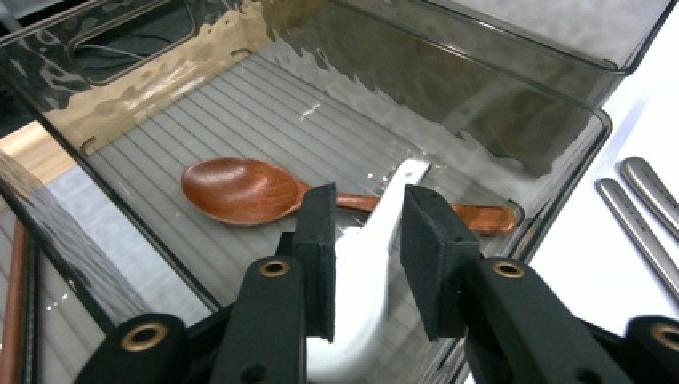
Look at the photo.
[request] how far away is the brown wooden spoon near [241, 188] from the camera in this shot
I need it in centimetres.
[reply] 19.2 centimetres
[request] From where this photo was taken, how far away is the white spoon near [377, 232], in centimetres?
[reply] 14.6 centimetres
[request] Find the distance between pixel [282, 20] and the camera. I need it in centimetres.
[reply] 24.6 centimetres
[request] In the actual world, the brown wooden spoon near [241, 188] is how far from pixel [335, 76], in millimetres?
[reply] 109 millimetres
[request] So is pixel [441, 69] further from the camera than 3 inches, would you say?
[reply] yes
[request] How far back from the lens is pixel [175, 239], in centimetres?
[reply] 19.7 centimetres
